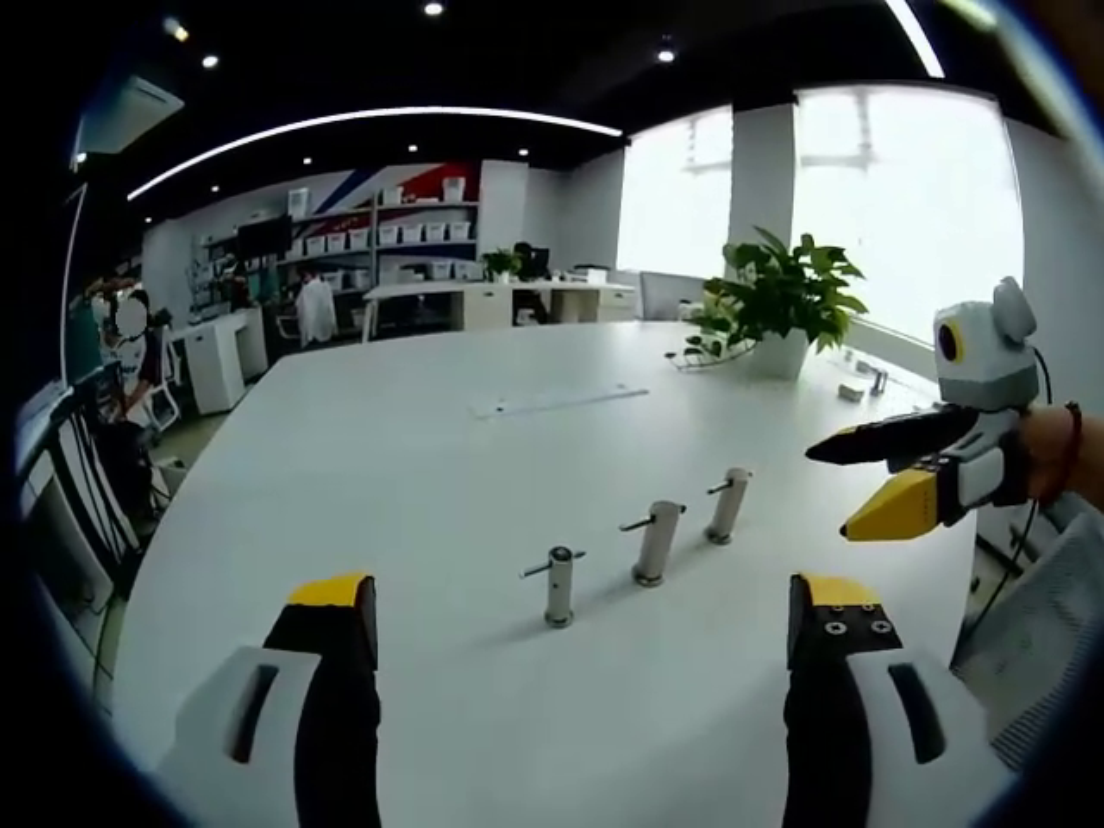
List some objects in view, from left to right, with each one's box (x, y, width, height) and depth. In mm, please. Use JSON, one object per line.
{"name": "white desk", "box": [114, 323, 861, 505], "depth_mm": 276}
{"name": "white storage bin", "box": [348, 228, 21, 22], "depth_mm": 3901}
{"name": "white desk", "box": [362, 279, 273, 63], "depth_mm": 2786}
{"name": "white storage bin", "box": [378, 226, 20, 19], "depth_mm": 4068}
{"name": "white storage bin", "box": [400, 223, 23, 22], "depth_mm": 4181}
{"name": "white storage bin", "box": [443, 178, 23, 26], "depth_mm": 4277}
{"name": "white drawer cabinet", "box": [462, 285, 50, 46], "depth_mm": 2807}
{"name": "green potted plant", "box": [481, 248, 40, 35], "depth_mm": 3197}
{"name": "silver metal cylinder", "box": [545, 547, 29, 81], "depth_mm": 182}
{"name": "silver metal cylinder", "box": [631, 500, 54, 88], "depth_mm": 223}
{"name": "green potted plant", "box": [685, 228, 183, 152], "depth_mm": 675}
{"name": "silver metal cylinder", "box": [704, 467, 48, 78], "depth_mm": 266}

